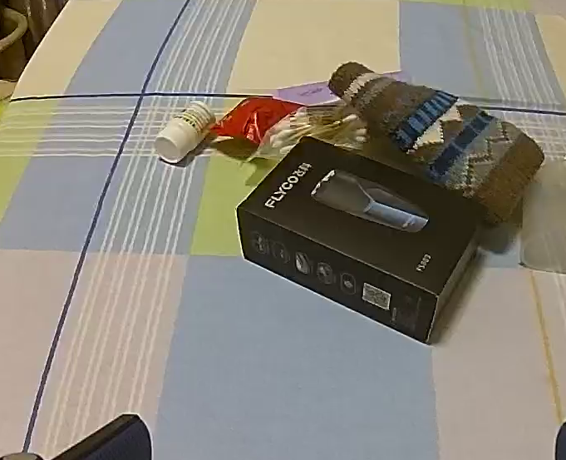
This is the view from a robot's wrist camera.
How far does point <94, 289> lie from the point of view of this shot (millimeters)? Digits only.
374
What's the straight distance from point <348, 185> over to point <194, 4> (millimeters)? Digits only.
344
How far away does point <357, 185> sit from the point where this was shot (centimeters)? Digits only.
36.4
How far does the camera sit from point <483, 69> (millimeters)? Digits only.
526
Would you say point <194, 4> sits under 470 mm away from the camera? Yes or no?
No
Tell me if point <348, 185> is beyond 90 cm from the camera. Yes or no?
No
